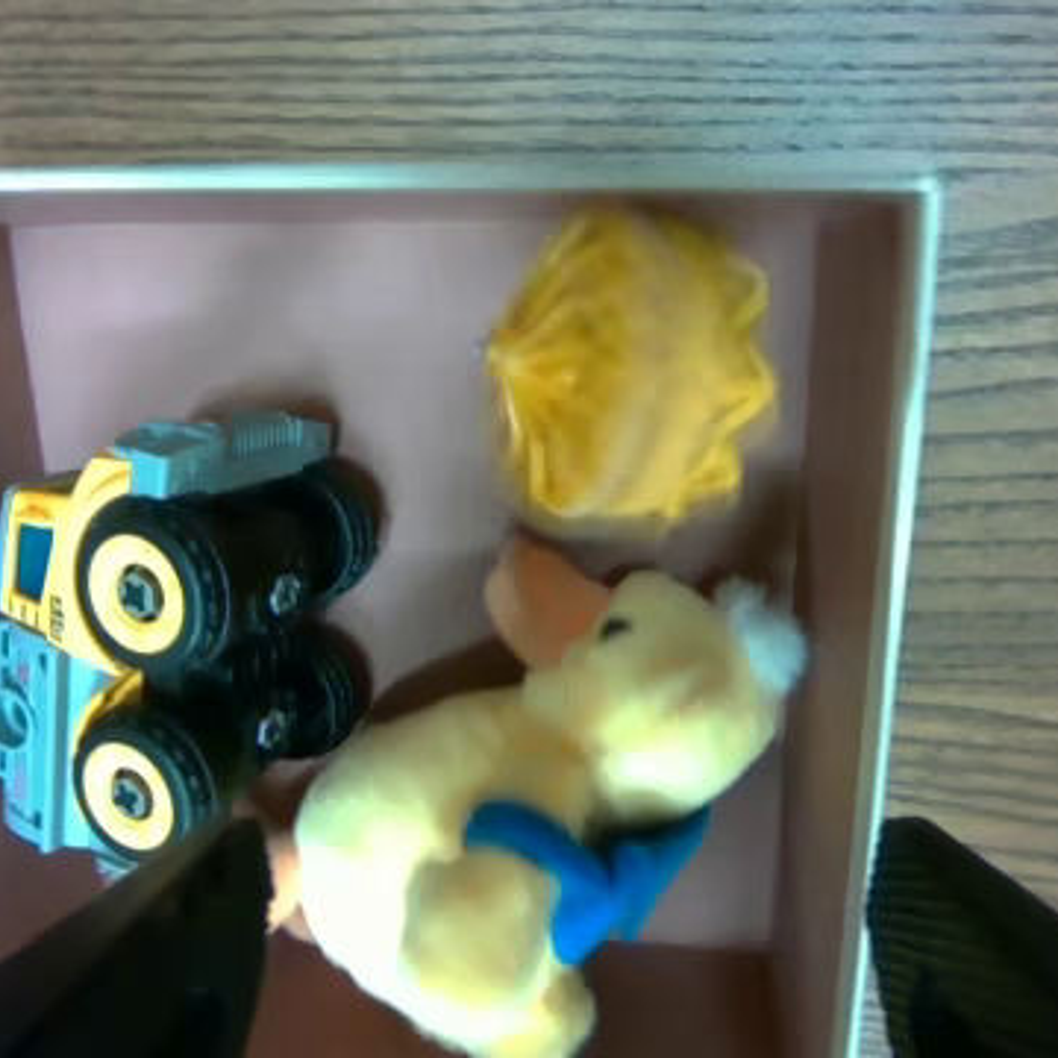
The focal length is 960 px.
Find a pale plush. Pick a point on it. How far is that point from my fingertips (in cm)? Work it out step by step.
Where the fingertips would meet: pixel (550, 875), depth ≈ 9.5 cm
Pale plush: pixel (630, 730), depth ≈ 18.7 cm
Ahead = object depth − fingertip depth = 18.7 − 9.5 = 9.2 cm
Right of the fingertips ≈ 1.5 cm
Down from the fingertips ≈ 0.5 cm
Straight-line distance = √(ahead² + right² + down²) = √(9.2² + 1.5² + 0.5²) = 9.3 cm
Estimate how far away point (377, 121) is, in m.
0.21
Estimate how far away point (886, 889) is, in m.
0.09
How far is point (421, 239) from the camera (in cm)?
21.7
